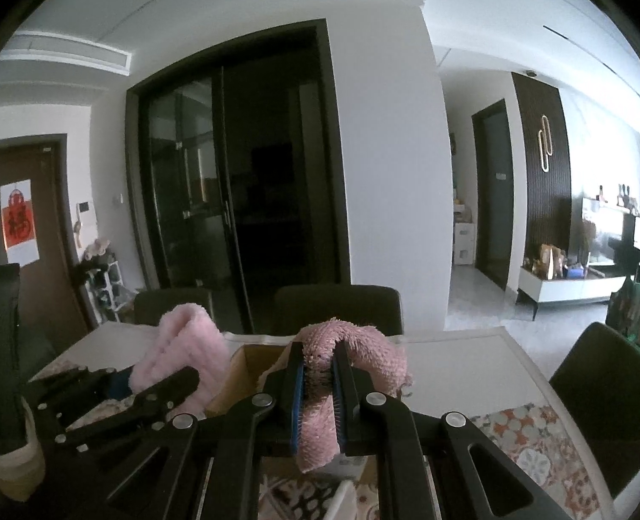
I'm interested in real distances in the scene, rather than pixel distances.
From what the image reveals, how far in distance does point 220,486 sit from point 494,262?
3.512 metres

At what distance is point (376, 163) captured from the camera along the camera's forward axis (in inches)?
51.19

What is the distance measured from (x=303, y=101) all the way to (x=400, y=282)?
4.120ft

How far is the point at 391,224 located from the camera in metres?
1.377

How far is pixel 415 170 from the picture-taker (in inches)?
50.45

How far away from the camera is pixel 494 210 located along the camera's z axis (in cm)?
268.8

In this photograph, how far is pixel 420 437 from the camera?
0.060 metres

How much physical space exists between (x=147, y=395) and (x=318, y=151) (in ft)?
5.103

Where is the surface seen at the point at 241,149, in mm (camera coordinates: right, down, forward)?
(-495, -712, 1517)

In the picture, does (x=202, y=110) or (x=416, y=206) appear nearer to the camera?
(x=416, y=206)

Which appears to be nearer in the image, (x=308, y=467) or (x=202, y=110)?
(x=308, y=467)

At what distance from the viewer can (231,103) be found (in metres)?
1.430

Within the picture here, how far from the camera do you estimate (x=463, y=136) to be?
3.007 m

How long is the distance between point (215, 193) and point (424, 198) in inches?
50.44

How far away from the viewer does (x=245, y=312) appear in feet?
5.897

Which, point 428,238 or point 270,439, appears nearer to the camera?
point 270,439

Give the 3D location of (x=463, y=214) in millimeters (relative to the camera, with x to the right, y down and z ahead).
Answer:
(2057, -691, 3333)

